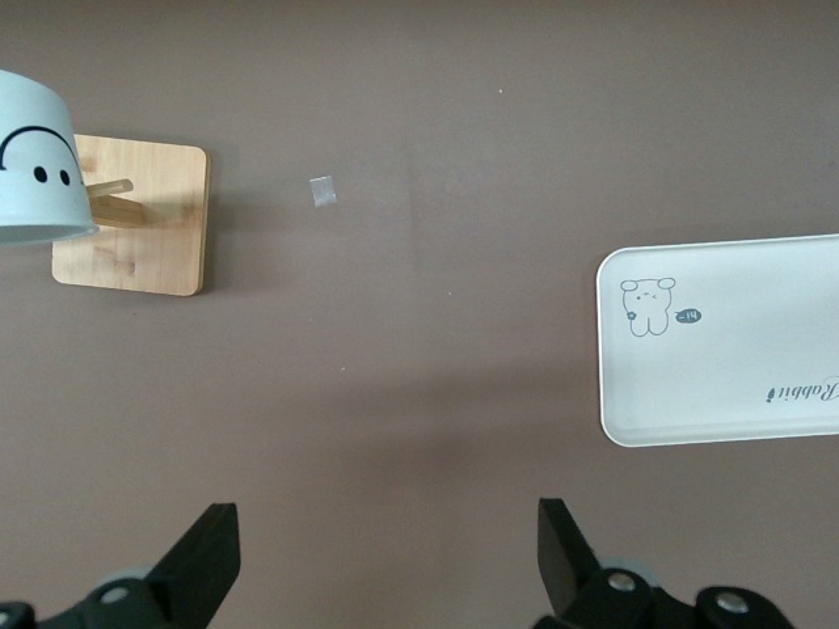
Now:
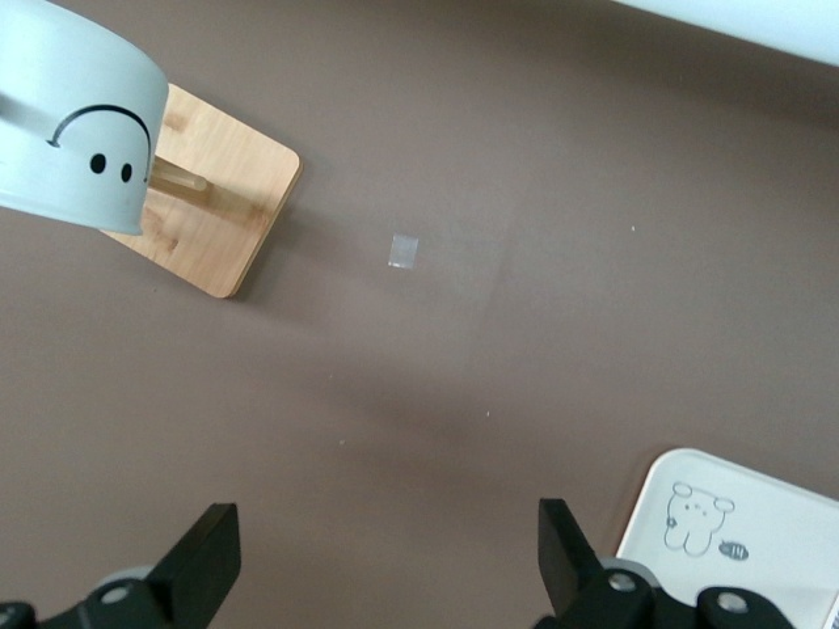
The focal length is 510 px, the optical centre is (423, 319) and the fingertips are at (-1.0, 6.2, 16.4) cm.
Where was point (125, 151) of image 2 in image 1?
[56, 160]
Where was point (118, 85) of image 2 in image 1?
[26, 109]
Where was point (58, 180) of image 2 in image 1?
[15, 195]
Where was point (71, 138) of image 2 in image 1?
[11, 160]
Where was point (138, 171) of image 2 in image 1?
[73, 174]
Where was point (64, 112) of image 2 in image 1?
out of view
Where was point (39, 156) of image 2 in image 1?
out of view
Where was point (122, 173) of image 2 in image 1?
[62, 178]
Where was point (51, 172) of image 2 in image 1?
[8, 191]
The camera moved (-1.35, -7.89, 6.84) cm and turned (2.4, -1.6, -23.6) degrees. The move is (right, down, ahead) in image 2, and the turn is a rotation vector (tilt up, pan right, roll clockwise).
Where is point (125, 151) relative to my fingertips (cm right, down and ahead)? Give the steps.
Match in image 1: (56, 160)
Lens distortion: small
Without the rotation = (56, 160) rotated by (-2.4, 1.6, 23.6) degrees = (169, 60)
Shift in y = 60 − 151 = -91 px
Pixels from centre = 60 − 319 = -259 px
Depth = (focal length × move down − pixels from centre × move ahead) ÷ shift = (510 × (-7.89) − (-259) × 6.84) ÷ (-91) = (-4023.9 − (-1771.56)) ÷ (-91) = -2252.34 ÷ (-91) = 24.8 cm
Right of the camera ≈ -14.7 cm
Down from the camera ≈ -8.3 cm
From the fingertips = (right, down, depth) − fingertips = (-14.7, -8.3, 24.8) − (-1.0, 6.2, 16.4) = (-13.7, -14.5, 8.4) cm
Would the fingertips close on that exact spot? no
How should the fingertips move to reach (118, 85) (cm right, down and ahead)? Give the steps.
Match in image 1: (26, 109)
Lens distortion: small
Without the rotation = (26, 109) rotated by (-2.4, 1.6, 23.6) degrees = (164, 5)
Shift in y = 5 − 85 = -80 px
Pixels from centre = 5 − 319 = -314 px
Depth = (focal length × move down − pixels from centre × move ahead) ÷ shift = (510 × (-7.89) − (-314) × 6.84) ÷ (-80) = (-4023.9 − (-2147.76)) ÷ (-80) = -1876.14 ÷ (-80) = 23.5 cm
Right of the camera ≈ -14.3 cm
Down from the camera ≈ -10.9 cm
From the fingertips = (right, down, depth) − fingertips = (-14.3, -10.9, 23.5) − (-1.0, 6.2, 16.4) = (-13.3, -17.1, 7.1) cm
Would the fingertips close on that exact spot? no
